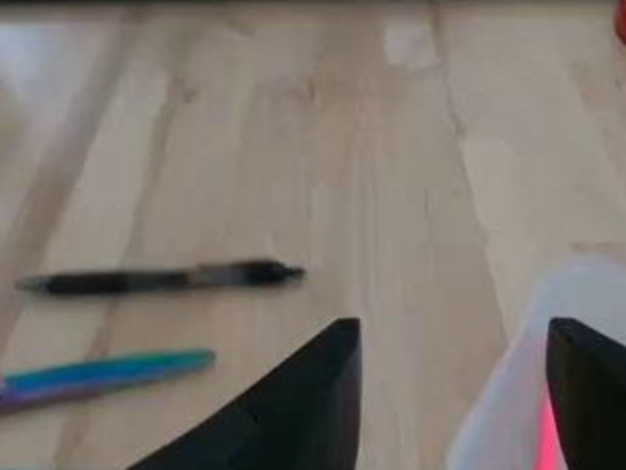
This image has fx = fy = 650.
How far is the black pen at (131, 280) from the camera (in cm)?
32.3
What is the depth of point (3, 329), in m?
0.307
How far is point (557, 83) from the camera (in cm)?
47.4
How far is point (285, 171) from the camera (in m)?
0.394
